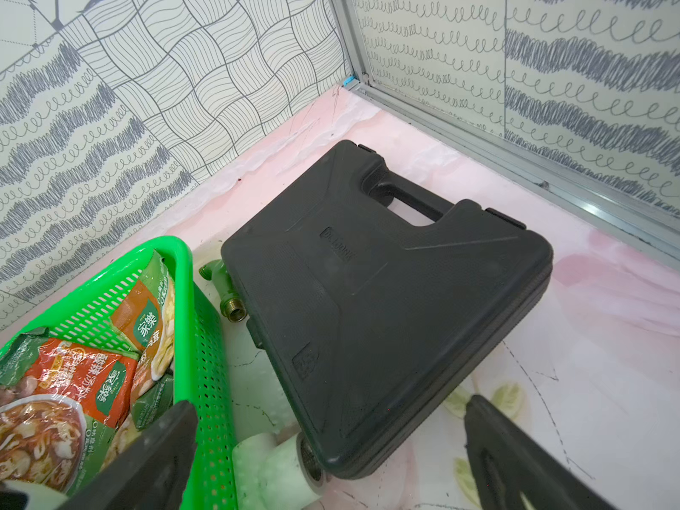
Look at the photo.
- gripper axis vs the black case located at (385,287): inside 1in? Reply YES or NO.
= NO
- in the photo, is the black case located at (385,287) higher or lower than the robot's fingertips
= higher
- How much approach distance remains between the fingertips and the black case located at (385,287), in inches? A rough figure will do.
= 4
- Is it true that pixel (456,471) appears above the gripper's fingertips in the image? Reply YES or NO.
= NO
